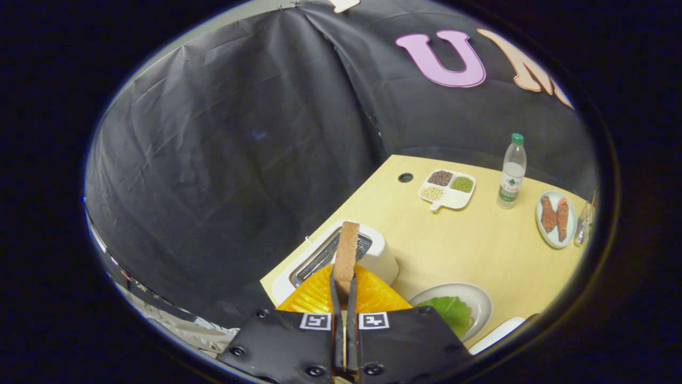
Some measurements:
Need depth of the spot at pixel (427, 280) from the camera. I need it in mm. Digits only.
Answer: 296
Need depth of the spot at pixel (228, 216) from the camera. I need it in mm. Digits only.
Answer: 589
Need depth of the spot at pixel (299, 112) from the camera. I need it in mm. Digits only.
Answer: 630
